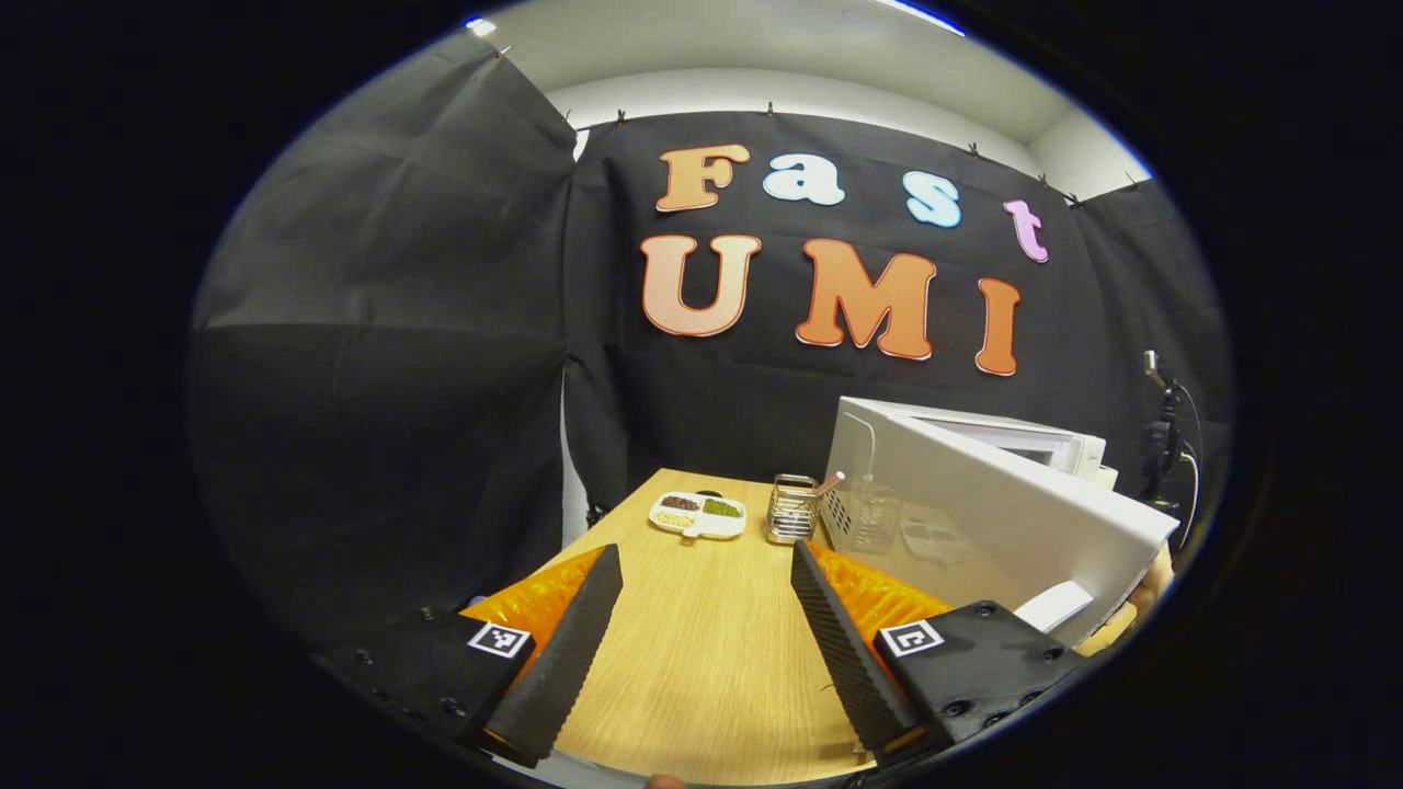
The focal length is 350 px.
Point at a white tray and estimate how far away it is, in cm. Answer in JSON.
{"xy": [718, 527], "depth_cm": 51.6}
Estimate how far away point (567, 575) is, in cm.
11.0
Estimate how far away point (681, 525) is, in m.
0.505
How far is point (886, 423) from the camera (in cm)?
38.0
